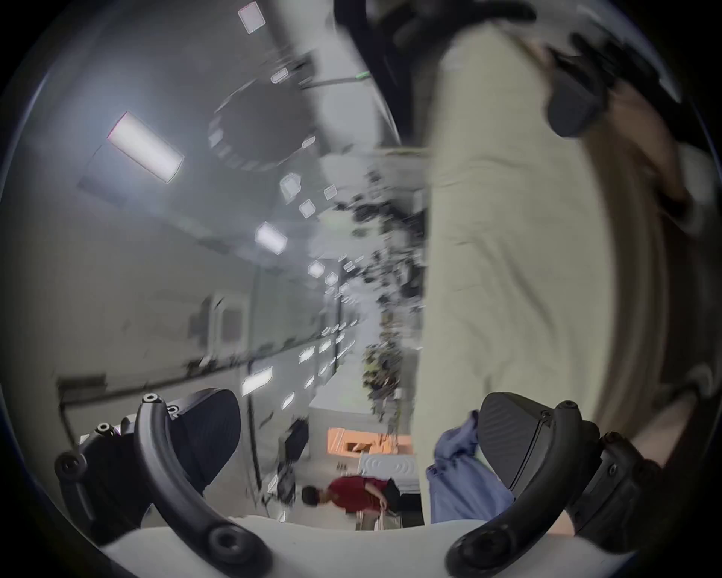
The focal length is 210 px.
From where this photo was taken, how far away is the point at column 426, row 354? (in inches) About 40.4 inches from the camera.
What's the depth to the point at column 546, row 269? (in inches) The point at column 546, row 269 sits about 8.3 inches away.
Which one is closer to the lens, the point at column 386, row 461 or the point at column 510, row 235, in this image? That would be the point at column 510, row 235.
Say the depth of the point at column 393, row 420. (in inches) It's about 242.0 inches away.
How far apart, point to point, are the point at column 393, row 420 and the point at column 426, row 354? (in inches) About 257.0 inches.
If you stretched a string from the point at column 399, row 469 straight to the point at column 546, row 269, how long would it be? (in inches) About 116.6 inches, straight-line.
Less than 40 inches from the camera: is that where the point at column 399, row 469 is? Nope
